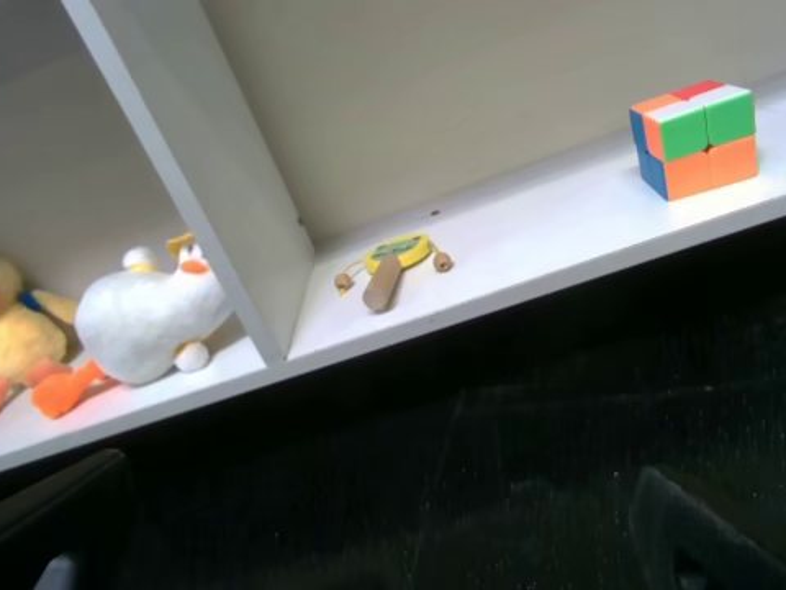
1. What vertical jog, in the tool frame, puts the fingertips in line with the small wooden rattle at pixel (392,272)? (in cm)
8.2 cm down.
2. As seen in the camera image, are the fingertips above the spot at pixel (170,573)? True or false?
True.
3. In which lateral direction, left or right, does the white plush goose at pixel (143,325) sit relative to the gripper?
Left.
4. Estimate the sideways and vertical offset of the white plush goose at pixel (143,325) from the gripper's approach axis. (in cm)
16.1 cm left, 10.2 cm down.
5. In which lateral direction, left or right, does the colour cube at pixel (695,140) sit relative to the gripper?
Right.
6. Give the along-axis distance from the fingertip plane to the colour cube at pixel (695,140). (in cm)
24.2 cm.
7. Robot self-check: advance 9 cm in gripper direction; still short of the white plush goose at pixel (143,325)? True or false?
True.
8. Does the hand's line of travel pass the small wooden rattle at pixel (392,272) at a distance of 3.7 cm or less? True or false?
False.
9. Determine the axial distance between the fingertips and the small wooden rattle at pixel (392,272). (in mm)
255 mm.
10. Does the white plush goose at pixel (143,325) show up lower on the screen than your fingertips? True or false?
False.
